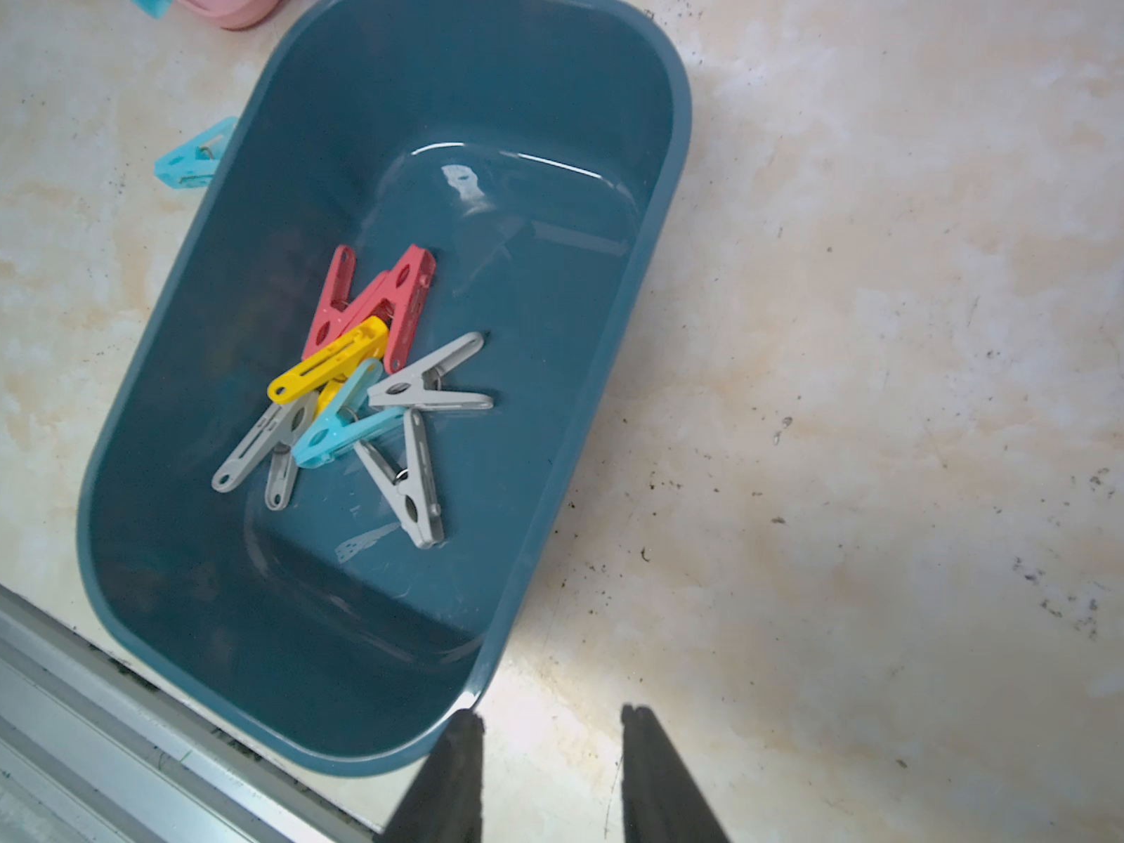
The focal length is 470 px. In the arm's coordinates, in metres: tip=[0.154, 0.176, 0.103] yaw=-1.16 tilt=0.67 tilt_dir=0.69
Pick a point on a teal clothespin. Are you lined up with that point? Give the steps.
Teal clothespin: pixel (336, 428)
Spot straight below the gripper: (610, 621)
Error right in the picture ~ -0.119 m
Error up in the picture ~ 0.074 m
Picture right, in the arm's axes = (cos(yaw), sin(yaw)) = (cos(-1.16), sin(-1.16)) = (0.399, -0.917)
Picture up, in the arm's axes = (-sin(yaw), cos(yaw)) = (0.917, 0.399)
Move = error right * picture right + error up * picture up = -0.119 * (0.399, -0.917) + 0.074 * (0.917, 0.399) = (0.020, 0.139) m
New position = tip + move = (0.154, 0.176) + (0.020, 0.139) = (0.174, 0.315) m
Distance to move = sqrt(0.020**2 + 0.139**2) = 0.140 m
Lined up (within 0.02 m)? 0.140 >= 0.02, so no
